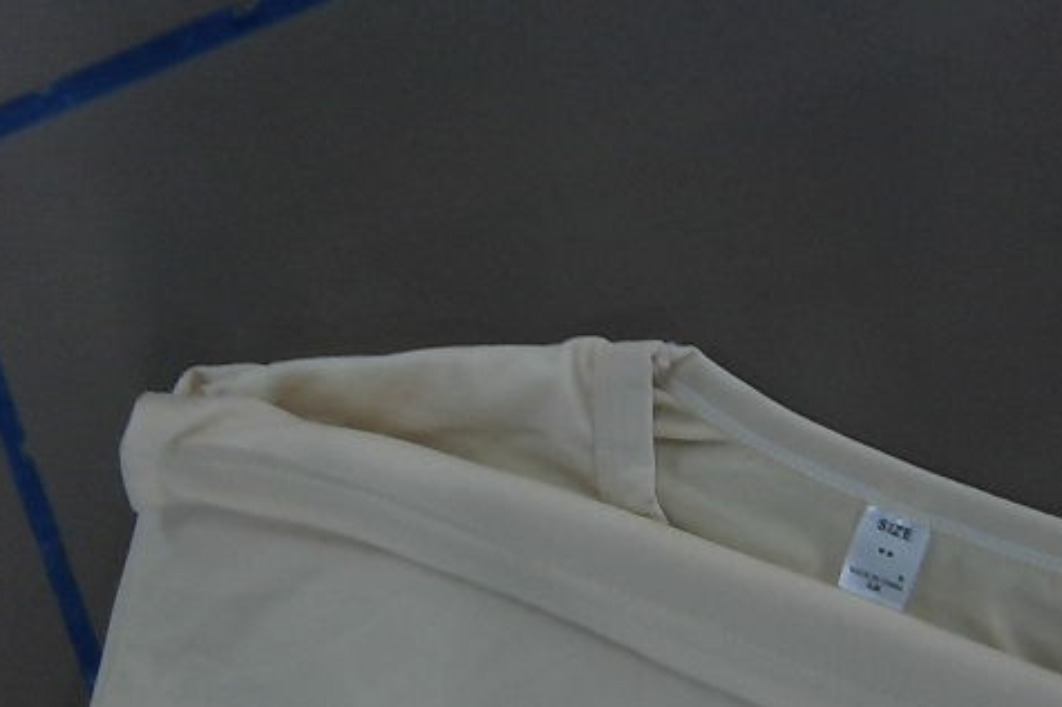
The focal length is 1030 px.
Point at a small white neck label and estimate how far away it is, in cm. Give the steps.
Pixel: (879, 567)
Opposite edges: (870, 598), (897, 517)
Size in the image = sqrt((897 - 870)^2 + (598 - 517)^2) = 85 px
True size: about 2.5 cm
Depth = focal length * true size / size in the image = 1030 * 2.5 / 85 = 30.3 cm
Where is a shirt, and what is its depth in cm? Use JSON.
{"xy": [488, 638], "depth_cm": 33.4}
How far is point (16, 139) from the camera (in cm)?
34.1
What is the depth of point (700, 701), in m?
0.317
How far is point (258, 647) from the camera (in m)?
0.344
